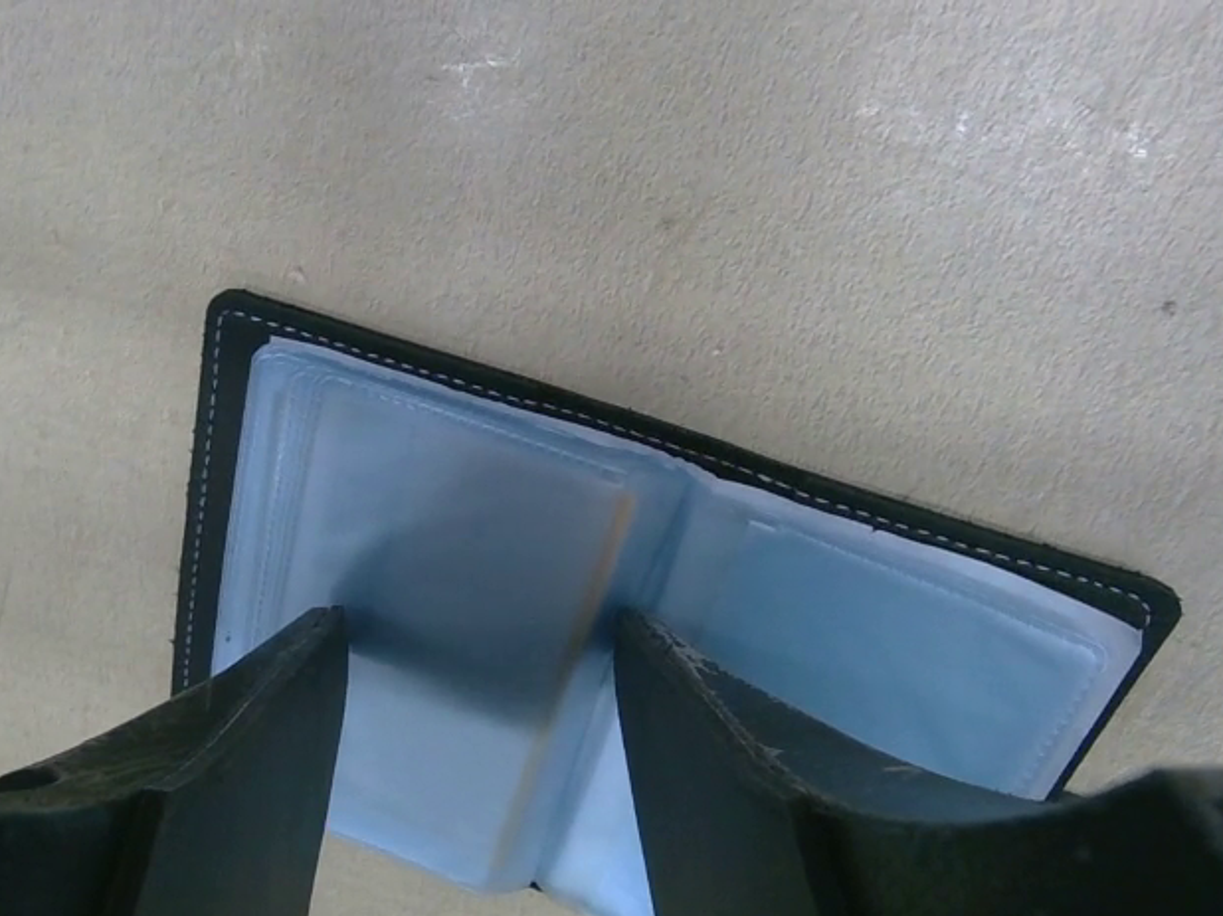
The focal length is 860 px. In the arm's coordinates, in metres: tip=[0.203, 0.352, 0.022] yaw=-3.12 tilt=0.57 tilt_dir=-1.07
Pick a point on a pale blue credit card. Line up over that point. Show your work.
Pale blue credit card: pixel (466, 574)
Spot straight below the gripper: (478, 638)
Error right in the picture ≈ -0.002 m
Error up in the picture ≈ 0.013 m
Picture right, in the arm's axes = (cos(yaw), sin(yaw)) = (cos(-3.12), sin(-3.12)) = (-1.000, -0.022)
Picture up, in the arm's axes = (-sin(yaw), cos(yaw)) = (0.022, -1.000)
Move = error right * picture right + error up * picture up = -0.002 * (-1.000, -0.022) + 0.013 * (0.022, -1.000) = (0.002, -0.013) m
Target = tip + move = (0.203, 0.352) + (0.002, -0.013) = (0.205, 0.339) m
Length of the move = sqrt(0.002^2 + (-0.013)^2) = 0.013 m
Lined up before the move (within 0.02 m)? 0.013 < 0.02, so yes
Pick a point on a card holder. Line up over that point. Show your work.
Card holder: pixel (883, 634)
Spot straight below the gripper: (478, 638)
Error right in the picture ≈ 0.063 m
Error up in the picture ≈ 0.010 m
Picture right, in the arm's axes = (cos(yaw), sin(yaw)) = (cos(-3.12), sin(-3.12)) = (-1.000, -0.022)
Picture up, in the arm's axes = (-sin(yaw), cos(yaw)) = (0.022, -1.000)
Move = error right * picture right + error up * picture up = 0.063 * (-1.000, -0.022) + 0.010 * (0.022, -1.000) = (-0.063, -0.011) m
Target = tip + move = (0.203, 0.352) + (-0.063, -0.011) = (0.140, 0.341) m
Length of the move = sqrt((-0.063)^2 + (-0.011)^2) = 0.064 m
Lined up before the move (within 0.02 m)? 0.064 >= 0.02, so no
